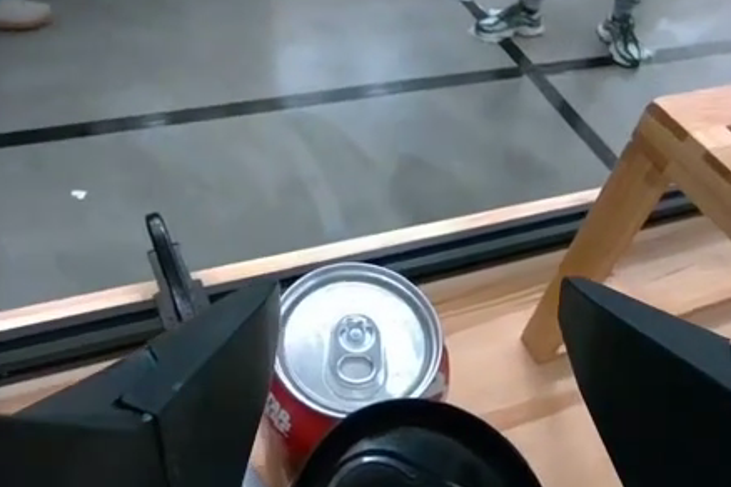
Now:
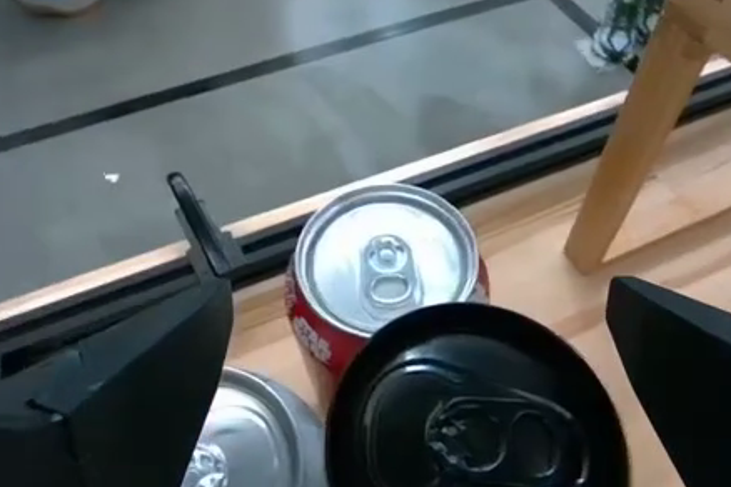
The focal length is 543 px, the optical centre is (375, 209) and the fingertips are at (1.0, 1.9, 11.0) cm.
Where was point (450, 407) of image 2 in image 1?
out of view
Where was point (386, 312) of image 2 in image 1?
[350, 392]
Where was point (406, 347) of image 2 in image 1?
[368, 435]
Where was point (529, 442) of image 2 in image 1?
out of view
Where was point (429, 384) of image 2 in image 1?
[386, 477]
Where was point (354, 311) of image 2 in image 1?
[319, 386]
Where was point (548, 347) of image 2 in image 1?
[503, 454]
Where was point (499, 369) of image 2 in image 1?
[451, 468]
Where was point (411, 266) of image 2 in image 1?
[378, 348]
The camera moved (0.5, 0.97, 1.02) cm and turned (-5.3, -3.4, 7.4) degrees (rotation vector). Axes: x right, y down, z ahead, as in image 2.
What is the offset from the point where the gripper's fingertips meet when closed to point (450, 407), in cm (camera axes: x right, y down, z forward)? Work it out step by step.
Same point in image 1: out of view, so can't triangulate
Depth by eye ≈ 10.5 cm
Right of the camera = (x - centre x) · depth / focal length = (450 - 375) · 10.5 / 543 = 1.5 cm
Down from the camera = (y - centre y) · depth / focal length = (407 - 209) · 10.5 / 543 = 3.8 cm
Offset = (right, down, depth) - fingertips = (1.5, 3.8, 10.5) - (1.0, 1.9, 11.0) = (0.5, 1.9, -0.5) cm
Between the fingers? maybe
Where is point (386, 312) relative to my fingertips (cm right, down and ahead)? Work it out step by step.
Same point in image 1: (350, 392)
Lens distortion: small
With the camera's turn undone = (350, 392) rotated by (5.3, 3.4, -7.4) degrees = (402, 337)
Shift in y = 337 - 312 = 25 px
Pixels from centre = 337 - 209 = 128 px
Depth = (focal length · move down - pixels from centre · move ahead) / shift = (543 · 0.97 - 128 · 1.02) / 25 = (526.71 - 130.56) / 25 = 396.15 / 25 = 15.8 cm
Right of the camera = (x - centre x) · depth / focal length = (386 - 375) · 15.8 / 543 = 0.3 cm
Down from the camera = (y - centre y) · depth / focal length = (312 - 209) · 15.8 / 543 = 3.0 cm
Offset = (right, down, depth) - fingertips = (0.3, 3.0, 15.8) - (1.0, 1.9, 11.0) = (-0.7, 1.1, 4.8) cm
Between the fingers? no
